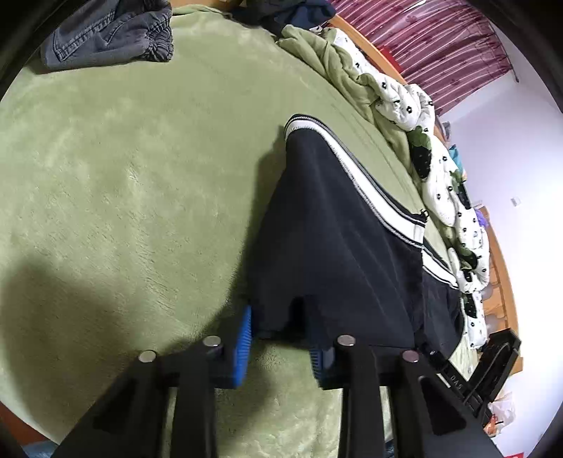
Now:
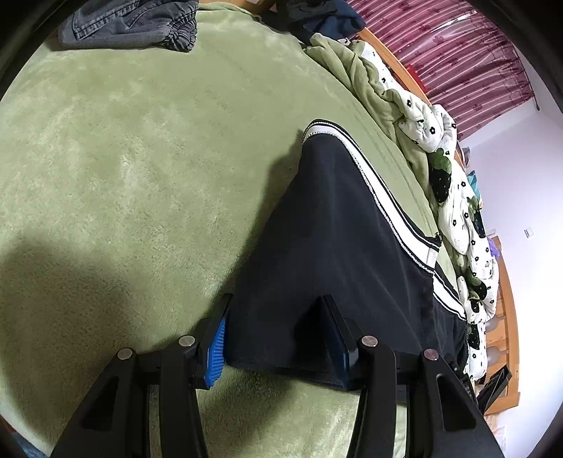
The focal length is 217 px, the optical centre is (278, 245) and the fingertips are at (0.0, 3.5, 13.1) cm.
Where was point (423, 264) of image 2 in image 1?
[409, 240]
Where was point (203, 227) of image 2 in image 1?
[207, 221]
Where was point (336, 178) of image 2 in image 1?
[319, 168]
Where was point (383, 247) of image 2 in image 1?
[368, 228]
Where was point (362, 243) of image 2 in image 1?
[346, 225]
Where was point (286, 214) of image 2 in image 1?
[277, 204]
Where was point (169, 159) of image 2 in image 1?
[168, 167]
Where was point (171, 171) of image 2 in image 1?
[172, 177]
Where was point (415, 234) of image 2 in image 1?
[399, 212]
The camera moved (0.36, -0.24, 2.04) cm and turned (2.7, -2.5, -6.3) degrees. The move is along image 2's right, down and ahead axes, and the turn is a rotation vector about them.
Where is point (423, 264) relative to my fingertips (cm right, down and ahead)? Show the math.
Same point in image 1: (409, 240)
Lens distortion: too large to triangulate
Estimated depth ≈ 24.7 cm
Right of the camera ≈ 19.7 cm
Down from the camera ≈ 2.6 cm
From the fingertips = (right, down, depth) - fingertips = (19.7, 2.6, 24.7) - (0.0, 3.5, 13.1) = (19.7, -0.9, 11.6) cm
If I closed now, would that point be between the fingertips? no
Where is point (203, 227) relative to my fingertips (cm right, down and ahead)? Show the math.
Same point in image 1: (207, 221)
Lens distortion: small
Without the rotation = (207, 221) rotated by (-2.7, 2.5, 6.3) degrees = (220, 225)
Parallax in x = 220 - 203 = 17 px
Pixels from centre = 220 - 278 = -58 px
Depth = (focal length × move right - pixels from centre × move ahead) / parallax = (217 × 0.36 - (-58) × 2.04) / 17 = (78.12 - (-118.32)) / 17 = 196.44 / 17 = 11.6 cm
Right of the camera = (x - centre x) × depth / focal length = (203 - 278) × 11.6 / 217 = -4.0 cm
Down from the camera = (y - centre y) × depth / focal length = (227 - 245) × 11.6 / 217 = -1.0 cm
From the fingertips = (right, down, depth) - fingertips = (-4.0, -1.0, 11.6) - (0.0, 3.5, 13.1) = (-4.0, -4.5, -1.5) cm
If I closed now, would that point be between the fingertips? no
